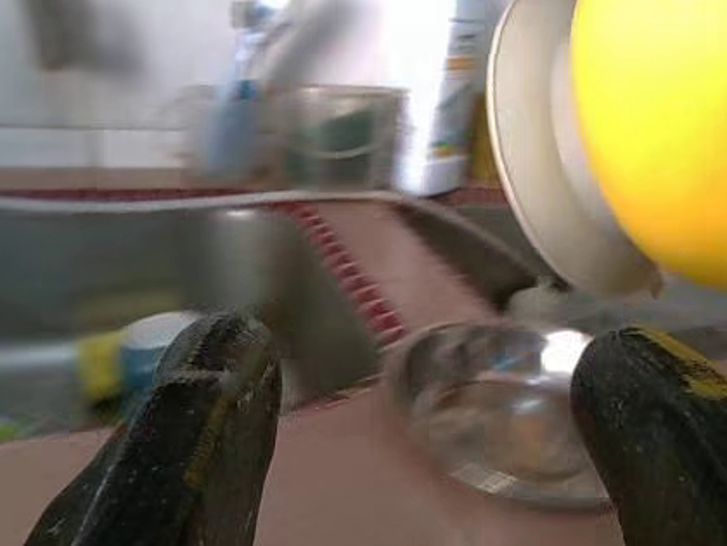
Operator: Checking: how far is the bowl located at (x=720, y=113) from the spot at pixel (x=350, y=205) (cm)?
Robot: 47 centimetres
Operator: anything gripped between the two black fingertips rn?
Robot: No, nothing between them
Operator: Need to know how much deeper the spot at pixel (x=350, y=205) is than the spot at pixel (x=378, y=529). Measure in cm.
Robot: 36 centimetres
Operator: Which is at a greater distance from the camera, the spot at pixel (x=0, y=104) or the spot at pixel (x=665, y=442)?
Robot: the spot at pixel (x=0, y=104)
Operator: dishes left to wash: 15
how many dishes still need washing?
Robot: There are 15 dishes left to wash.
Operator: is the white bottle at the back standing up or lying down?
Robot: It's standing upright.
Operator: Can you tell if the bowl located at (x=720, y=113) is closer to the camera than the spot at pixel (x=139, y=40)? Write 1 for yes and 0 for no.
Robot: 1
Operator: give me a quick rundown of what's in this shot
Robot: A blurry view of a kitchen sink area with a shiny metal dish on a pinkish counter, a white bottle at the back, a bright yellow object at upper right and two dark gripper fingers in front.
